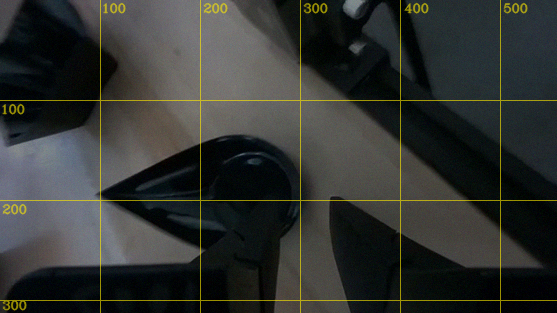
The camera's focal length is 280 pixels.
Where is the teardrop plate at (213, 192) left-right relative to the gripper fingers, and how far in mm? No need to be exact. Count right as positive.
-41
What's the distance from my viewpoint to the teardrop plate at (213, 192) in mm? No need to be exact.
130
